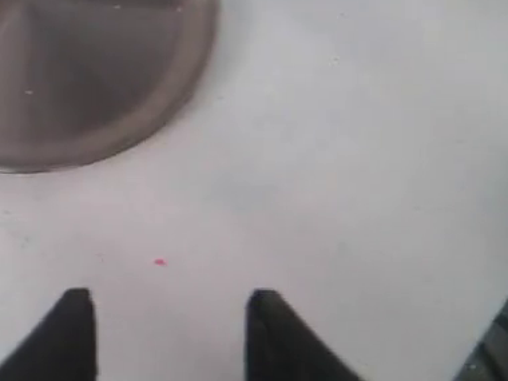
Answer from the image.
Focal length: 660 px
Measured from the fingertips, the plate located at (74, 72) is 31.7 cm away.
